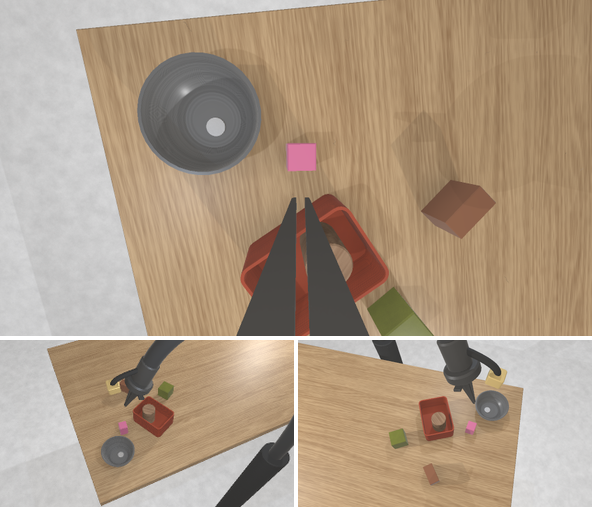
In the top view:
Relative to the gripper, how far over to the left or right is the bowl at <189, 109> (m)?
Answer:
0.12 meters left
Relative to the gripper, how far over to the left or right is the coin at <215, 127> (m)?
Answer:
0.09 meters left
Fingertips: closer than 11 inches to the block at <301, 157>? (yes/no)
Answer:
yes
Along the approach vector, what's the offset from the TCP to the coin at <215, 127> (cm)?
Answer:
15 centimeters
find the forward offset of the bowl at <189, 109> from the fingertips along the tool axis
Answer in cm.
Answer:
16 centimeters
